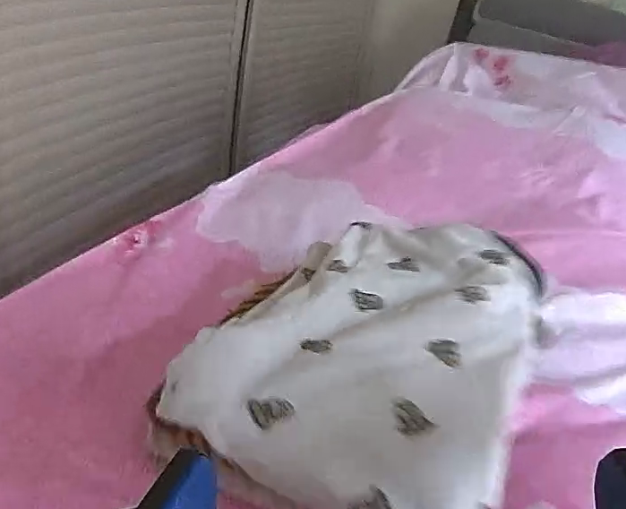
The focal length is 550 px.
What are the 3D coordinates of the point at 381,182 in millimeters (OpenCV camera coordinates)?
(72, -77, 577)

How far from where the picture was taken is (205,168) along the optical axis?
1.52 meters

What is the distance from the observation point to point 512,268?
370 mm

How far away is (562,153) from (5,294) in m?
1.01

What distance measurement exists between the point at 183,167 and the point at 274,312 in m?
1.20

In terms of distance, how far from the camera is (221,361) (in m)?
0.26

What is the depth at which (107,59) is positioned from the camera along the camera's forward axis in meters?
1.05

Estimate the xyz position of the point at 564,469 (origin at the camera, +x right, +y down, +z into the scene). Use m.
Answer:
(0.153, 0.132, 0.295)

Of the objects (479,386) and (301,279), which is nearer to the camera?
(479,386)

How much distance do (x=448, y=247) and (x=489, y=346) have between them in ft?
0.30

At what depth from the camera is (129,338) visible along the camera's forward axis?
1.234ft

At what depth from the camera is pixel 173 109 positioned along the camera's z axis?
1315mm

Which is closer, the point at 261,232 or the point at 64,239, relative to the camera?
the point at 261,232

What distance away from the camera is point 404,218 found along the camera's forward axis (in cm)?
52.1

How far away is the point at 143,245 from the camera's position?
46.8cm

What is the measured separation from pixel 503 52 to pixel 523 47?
799 mm

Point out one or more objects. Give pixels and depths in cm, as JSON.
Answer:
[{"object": "grey headboard", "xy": [592, 27], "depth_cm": 156.2}, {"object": "small white garment", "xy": [359, 381], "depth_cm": 27.5}]

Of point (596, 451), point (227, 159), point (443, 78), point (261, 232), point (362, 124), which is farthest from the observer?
point (227, 159)
